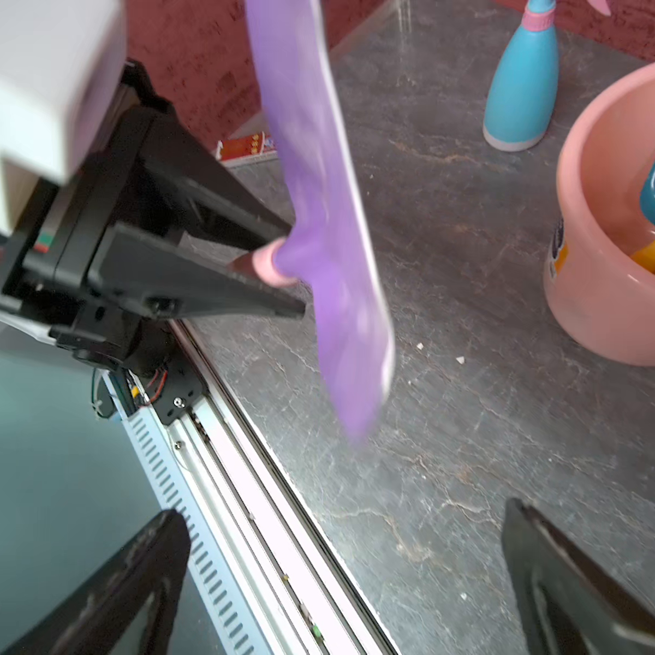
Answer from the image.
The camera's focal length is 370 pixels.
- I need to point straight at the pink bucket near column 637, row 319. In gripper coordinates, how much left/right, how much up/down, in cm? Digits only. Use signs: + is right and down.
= [22.5, 3.7]
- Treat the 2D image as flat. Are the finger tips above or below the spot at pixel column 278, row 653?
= above
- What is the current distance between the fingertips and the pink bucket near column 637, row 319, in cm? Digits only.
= 29.8
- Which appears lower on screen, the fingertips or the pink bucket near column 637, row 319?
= the fingertips
